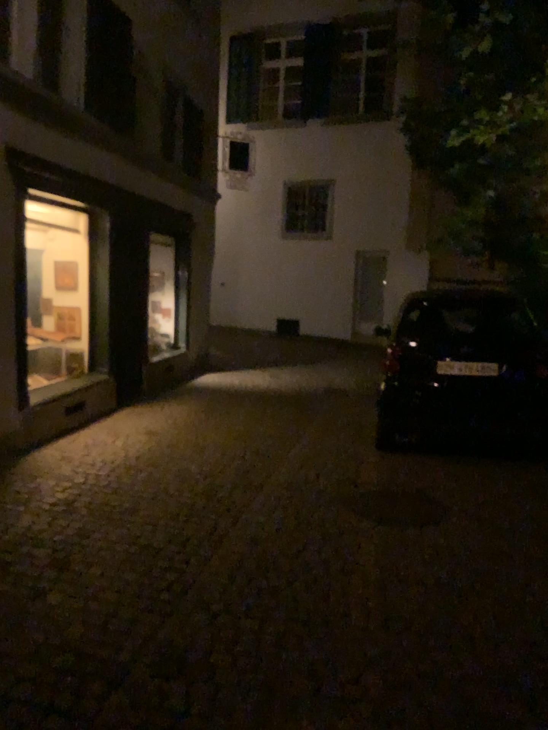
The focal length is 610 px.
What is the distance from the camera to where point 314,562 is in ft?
11.4

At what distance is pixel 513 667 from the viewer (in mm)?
2500

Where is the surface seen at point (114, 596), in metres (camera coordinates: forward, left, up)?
(3.00, 0.77, -1.17)

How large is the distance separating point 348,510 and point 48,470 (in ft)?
7.55

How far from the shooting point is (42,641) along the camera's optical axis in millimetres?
2613

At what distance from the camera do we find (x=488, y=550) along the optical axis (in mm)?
3627

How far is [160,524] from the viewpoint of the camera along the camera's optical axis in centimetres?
390

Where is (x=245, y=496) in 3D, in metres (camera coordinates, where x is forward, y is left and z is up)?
(4.51, 0.20, -1.02)

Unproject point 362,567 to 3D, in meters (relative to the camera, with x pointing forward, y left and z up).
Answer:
(3.40, -0.50, -1.17)

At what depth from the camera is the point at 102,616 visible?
2.83 meters

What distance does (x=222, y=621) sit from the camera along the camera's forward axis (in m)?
2.83

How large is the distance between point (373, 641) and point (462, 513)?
176 centimetres

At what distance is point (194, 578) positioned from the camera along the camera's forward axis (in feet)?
10.6

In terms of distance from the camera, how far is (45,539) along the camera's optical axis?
355 centimetres

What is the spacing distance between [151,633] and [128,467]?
7.59 feet
